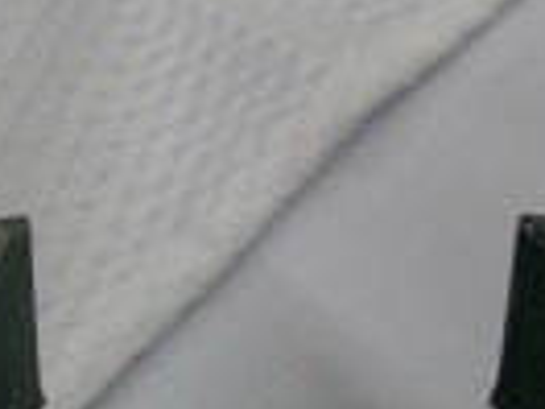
Along the camera's viewing axis, the spot at (315, 361) is 15cm out.
The spot at (518, 113) appears at a camera distance of 18cm.
Of the two, the spot at (468, 332) and the spot at (68, 2), the farther is the spot at (68, 2).
Seen from the camera, the spot at (113, 237) lies at a depth of 17cm.
Measured from the camera, the spot at (435, 117) is 18cm away.
The spot at (68, 2) and the spot at (435, 117) are 8cm apart.
By my estimate, the spot at (158, 43) is 19cm from the camera.
The real-world distance between the spot at (158, 43) and the spot at (468, 332) is approximately 9cm.
